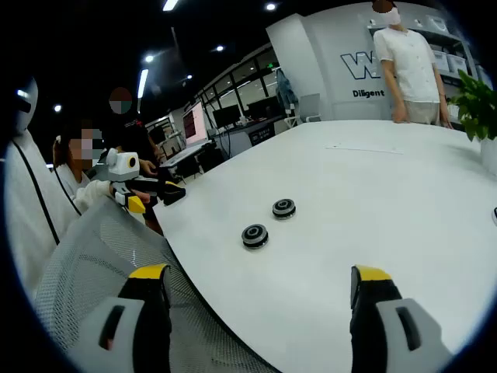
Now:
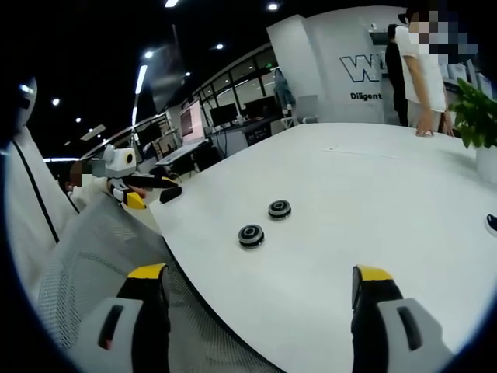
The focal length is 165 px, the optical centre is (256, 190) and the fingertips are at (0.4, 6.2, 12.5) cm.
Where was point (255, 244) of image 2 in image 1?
[259, 244]
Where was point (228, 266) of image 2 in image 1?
[231, 268]
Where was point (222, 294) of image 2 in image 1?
[224, 296]
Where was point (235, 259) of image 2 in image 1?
[238, 259]
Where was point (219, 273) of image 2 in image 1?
[222, 274]
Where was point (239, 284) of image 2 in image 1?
[242, 287]
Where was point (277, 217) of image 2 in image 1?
[281, 216]
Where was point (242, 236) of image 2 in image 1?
[246, 236]
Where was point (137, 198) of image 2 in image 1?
[138, 202]
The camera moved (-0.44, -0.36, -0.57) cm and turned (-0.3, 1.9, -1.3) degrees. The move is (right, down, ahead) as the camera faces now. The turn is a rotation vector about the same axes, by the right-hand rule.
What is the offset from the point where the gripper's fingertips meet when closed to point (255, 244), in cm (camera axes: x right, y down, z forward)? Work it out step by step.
Same point in image 1: (259, 244)
Lens distortion: small
With the camera's turn undone = (259, 244) rotated by (0.3, -1.9, 1.3) degrees = (252, 243)
Disparity in x = 252 - 255 = -3 px, too small to triangulate
Depth by eye: about 25.3 cm
Right of the camera: about -0.1 cm
Down from the camera: about 8.5 cm
From the fingertips = (right, down, depth) - fingertips = (-0.1, 8.5, 25.3) - (0.4, 6.2, 12.5) = (-0.5, 2.3, 12.8) cm
Would the fingertips close on that exact spot? no
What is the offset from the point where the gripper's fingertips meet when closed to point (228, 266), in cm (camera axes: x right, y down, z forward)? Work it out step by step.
Same point in image 1: (231, 268)
Lens distortion: small
With the camera's turn undone = (231, 268) rotated by (0.3, -1.9, 1.3) degrees = (224, 267)
Disparity in x = 224 - 228 = -4 px, too small to triangulate
Depth by eye: about 23.4 cm
Right of the camera: about -4.3 cm
Down from the camera: about 11.8 cm
From the fingertips = (right, down, depth) - fingertips = (-4.3, 11.8, 23.4) - (0.4, 6.2, 12.5) = (-4.7, 5.6, 10.9) cm
Would the fingertips close on that exact spot? no
